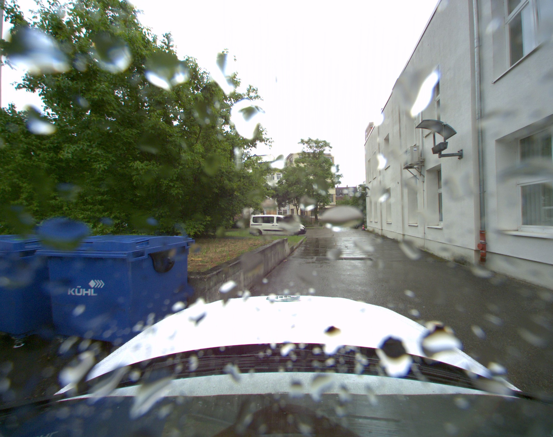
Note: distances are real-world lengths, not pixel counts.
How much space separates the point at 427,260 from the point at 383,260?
1.35 metres

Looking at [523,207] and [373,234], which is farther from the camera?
[373,234]

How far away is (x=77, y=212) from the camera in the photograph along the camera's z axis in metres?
6.38

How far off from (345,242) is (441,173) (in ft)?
20.9

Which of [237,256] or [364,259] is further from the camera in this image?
[364,259]

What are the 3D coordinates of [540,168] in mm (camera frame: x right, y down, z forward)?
(5987, -1113, 4757)

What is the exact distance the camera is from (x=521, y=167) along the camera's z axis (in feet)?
17.0

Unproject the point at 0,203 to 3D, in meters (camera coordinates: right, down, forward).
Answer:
(-6.94, -0.34, 5.14)

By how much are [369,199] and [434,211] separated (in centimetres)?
1185

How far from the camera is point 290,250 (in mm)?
9334

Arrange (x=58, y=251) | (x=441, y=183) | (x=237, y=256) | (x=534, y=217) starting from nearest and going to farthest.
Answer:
(x=58, y=251) → (x=237, y=256) → (x=534, y=217) → (x=441, y=183)

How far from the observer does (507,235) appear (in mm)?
4875

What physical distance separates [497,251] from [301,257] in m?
5.57

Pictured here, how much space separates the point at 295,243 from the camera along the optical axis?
1213 cm

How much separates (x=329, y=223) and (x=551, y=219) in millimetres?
46385

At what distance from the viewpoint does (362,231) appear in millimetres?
20216

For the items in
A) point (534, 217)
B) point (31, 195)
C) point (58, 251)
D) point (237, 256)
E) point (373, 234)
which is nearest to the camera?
point (58, 251)

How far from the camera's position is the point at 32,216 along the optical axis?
505cm

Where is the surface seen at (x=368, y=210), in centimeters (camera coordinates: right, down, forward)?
(881, -62, 2076)

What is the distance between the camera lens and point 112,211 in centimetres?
586

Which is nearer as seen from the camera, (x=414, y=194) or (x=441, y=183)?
(x=441, y=183)

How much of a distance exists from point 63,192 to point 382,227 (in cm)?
1685

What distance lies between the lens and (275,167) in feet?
24.2
